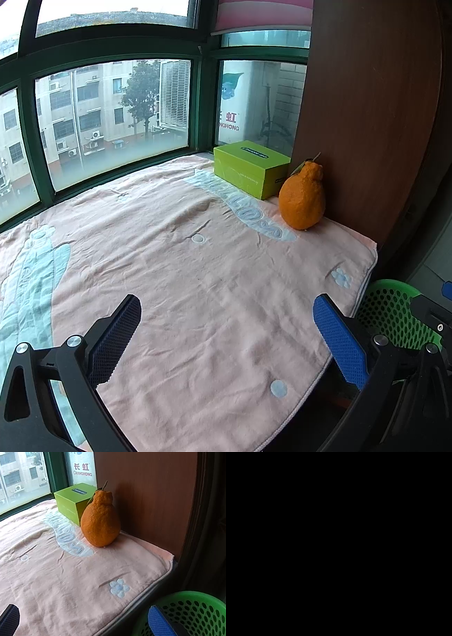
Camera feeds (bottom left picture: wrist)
**What's the distance to the lime-green box @ <71, 501> from the camera position? A rough figure will do. Write numbers in words.**
Fifty centimetres.

**how much farther is the spot at <16, 462> compared to the spot at <114, 529>
A rough figure will do. Write numbers in words.**
Twenty-four centimetres.

**Which one's nearer, the stem @ <105, 485> or the brown wooden panel @ <147, 470>?**
The brown wooden panel.

**Estimate the camera's range to the spot at <200, 604>. A rough figure will do. Write numbers in words.**
Thirty-six centimetres.

**what is distance between the stem @ <105, 485> and the brown wooden panel @ <147, 470>
A rough figure will do. Write numbers in words.**
Twelve centimetres.

**I need to know: is the spot at <8, 635> over 5 centimetres from the camera? (Y/N)**
Y.

